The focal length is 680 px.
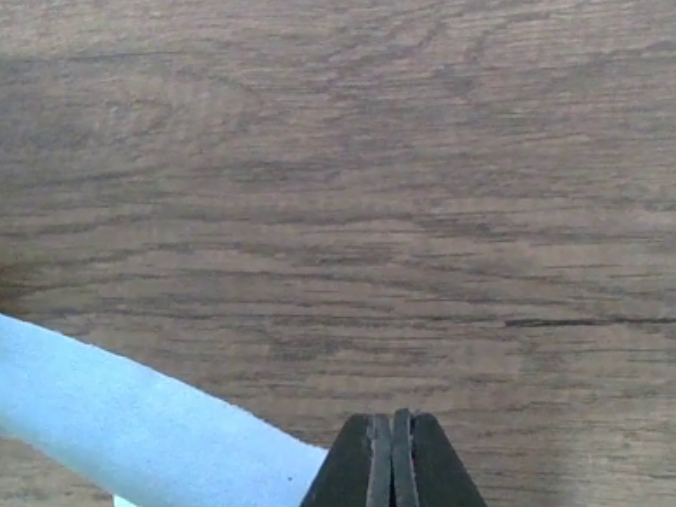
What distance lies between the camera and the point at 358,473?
0.077m

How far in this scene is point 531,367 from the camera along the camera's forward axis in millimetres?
187

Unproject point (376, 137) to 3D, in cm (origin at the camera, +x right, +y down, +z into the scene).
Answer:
(1.2, -3.8, 21.7)

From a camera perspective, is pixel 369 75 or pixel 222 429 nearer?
pixel 222 429

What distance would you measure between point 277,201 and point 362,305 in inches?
1.81

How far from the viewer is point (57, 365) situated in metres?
0.119

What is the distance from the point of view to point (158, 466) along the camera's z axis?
0.112m

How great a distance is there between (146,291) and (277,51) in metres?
0.095

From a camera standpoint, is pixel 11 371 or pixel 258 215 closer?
pixel 11 371

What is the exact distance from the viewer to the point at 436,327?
198mm

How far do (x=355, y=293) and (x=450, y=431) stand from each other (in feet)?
0.162

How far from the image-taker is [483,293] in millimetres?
196

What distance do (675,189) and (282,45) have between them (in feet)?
0.452

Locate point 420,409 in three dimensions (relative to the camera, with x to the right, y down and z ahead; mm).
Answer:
(24, 44, 195)

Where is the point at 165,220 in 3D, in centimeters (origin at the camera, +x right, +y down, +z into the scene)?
(-5.9, -1.2, 23.7)

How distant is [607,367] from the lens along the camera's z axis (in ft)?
0.591

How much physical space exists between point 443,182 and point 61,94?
0.157 metres

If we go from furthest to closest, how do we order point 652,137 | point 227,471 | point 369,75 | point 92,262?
point 92,262 > point 369,75 > point 652,137 > point 227,471

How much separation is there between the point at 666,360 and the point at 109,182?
0.192 meters

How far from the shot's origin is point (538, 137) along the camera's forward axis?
199mm

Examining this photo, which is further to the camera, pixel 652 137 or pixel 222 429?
pixel 652 137

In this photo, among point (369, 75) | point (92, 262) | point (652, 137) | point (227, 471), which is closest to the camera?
point (227, 471)

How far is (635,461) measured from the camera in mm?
174
